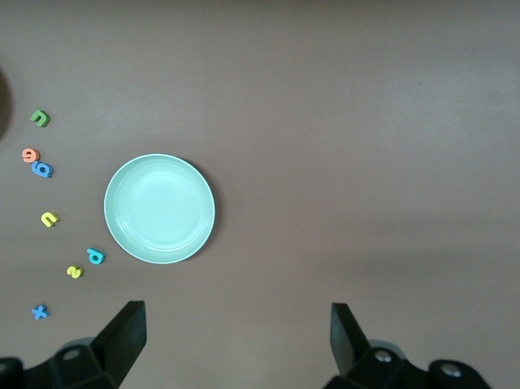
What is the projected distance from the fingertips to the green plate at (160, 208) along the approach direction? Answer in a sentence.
Moving straight along its axis, the tool tip reaches the level of the green plate at (160, 208) after 414 millimetres.
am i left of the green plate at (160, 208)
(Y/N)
N.
